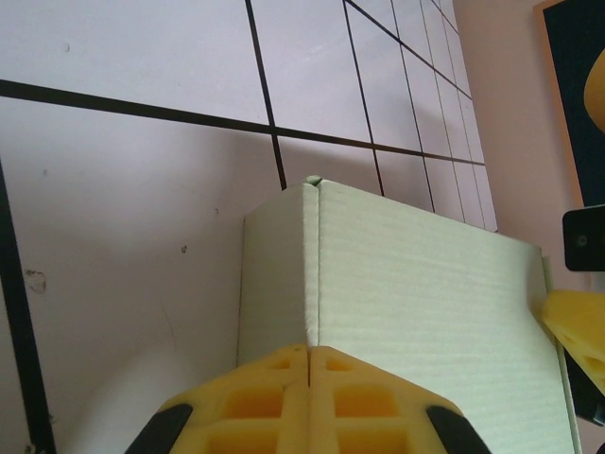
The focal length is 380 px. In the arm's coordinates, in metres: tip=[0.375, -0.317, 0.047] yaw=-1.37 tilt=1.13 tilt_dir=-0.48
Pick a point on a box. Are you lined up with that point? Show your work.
Box: at (421, 293)
Where the gripper would land if it went straight down: (208, 362)
Error right in the image ≈ 0.046 m
Error up in the image ≈ 0.022 m
Image right, in the arm's axes = (cos(yaw), sin(yaw)) = (cos(-1.37), sin(-1.37)) = (0.199, -0.980)
Image up, in the arm's axes = (-sin(yaw), cos(yaw)) = (0.980, 0.199)
Move = error right × image right + error up × image up = 0.046 × (0.199, -0.980) + 0.022 × (0.980, 0.199) = (0.031, -0.041) m
Goal = tip + move = (0.375, -0.317) + (0.031, -0.041) = (0.406, -0.358) m
Distance to move = √(0.031² + (-0.041)²) = 0.051 m
Lined up (within 0.02 m)? 0.051 ≥ 0.02, so no
